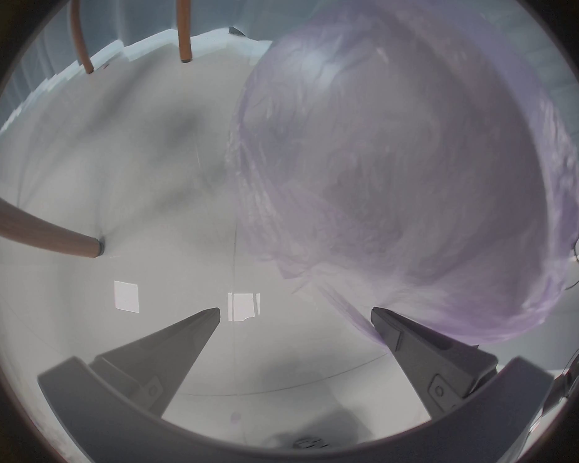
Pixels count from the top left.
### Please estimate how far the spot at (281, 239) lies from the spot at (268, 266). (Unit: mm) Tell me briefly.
It comes to 44 millimetres.

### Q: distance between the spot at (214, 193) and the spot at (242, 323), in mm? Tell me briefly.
I'd say 185 millimetres.

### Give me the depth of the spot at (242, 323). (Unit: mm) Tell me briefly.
That's 199 millimetres.

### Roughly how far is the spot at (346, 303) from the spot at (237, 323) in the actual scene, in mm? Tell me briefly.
Looks like 181 millimetres.

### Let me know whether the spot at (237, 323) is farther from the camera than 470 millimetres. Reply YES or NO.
NO.

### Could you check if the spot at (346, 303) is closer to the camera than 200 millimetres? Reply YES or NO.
NO.

